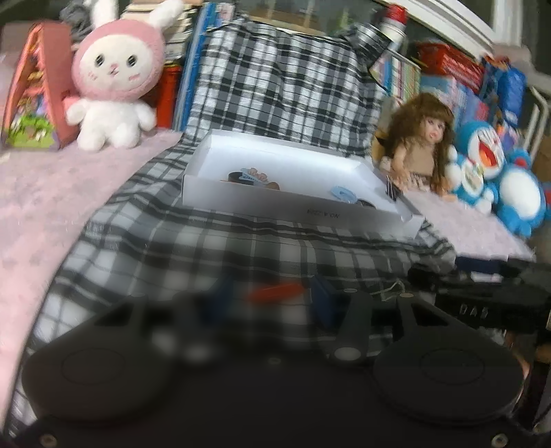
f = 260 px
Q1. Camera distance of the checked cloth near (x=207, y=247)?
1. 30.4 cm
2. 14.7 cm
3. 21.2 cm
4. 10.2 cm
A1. 3.

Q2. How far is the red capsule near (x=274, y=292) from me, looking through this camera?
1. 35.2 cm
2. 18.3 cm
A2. 2.

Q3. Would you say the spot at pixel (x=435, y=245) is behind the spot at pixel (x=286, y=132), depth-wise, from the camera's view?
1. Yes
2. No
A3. 2.

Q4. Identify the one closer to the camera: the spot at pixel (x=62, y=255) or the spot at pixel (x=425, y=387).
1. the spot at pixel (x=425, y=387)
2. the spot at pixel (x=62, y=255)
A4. 1.

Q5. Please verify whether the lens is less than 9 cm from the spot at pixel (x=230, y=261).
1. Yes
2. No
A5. 2.

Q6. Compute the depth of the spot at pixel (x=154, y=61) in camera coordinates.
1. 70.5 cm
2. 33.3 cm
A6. 2.

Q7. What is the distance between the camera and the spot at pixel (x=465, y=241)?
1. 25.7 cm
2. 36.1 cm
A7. 2.

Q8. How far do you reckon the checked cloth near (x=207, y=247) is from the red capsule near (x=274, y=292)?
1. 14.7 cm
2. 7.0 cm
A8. 2.

